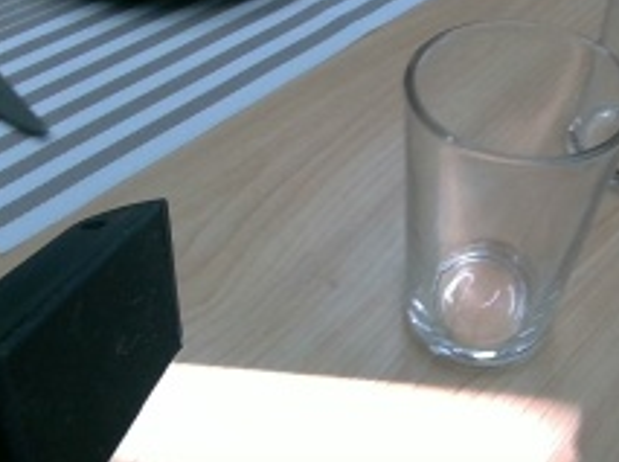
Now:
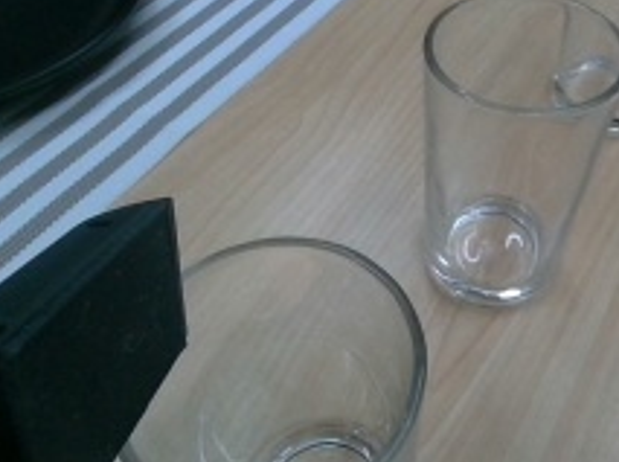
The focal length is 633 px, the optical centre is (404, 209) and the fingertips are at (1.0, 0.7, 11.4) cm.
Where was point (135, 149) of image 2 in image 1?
[324, 37]
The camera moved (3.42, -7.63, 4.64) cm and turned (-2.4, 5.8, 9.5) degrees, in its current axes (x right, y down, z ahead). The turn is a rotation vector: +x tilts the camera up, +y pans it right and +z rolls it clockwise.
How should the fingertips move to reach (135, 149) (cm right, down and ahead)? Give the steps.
Match in image 1: (324, 37)
Lens distortion: small
With the camera's turn undone = (324, 37) rotated by (2.4, -5.8, -9.5) degrees = (226, 26)
Disparity in y = 26 - 149 = -123 px
Pixels from centre = 26 - 209 = -183 px
Depth = (focal length * move down - pixels from centre * move ahead) / disparity = (633 * (-7.63) - (-183) * 4.64) / (-123) = (-4829.79 - (-849.12)) / (-123) = -3980.67 / (-123) = 32.4 cm
Right of the camera = (x - centre x) * depth / focal length = (135 - 404) * 32.4 / 633 = -13.8 cm
Down from the camera = (y - centre y) * depth / focal length = (149 - 209) * 32.4 / 633 = -3.1 cm
From the fingertips = (right, down, depth) - fingertips = (-13.8, -3.1, 32.4) - (1.0, 0.7, 11.4) = (-14.8, -3.8, 21.0) cm
Between the fingers? no
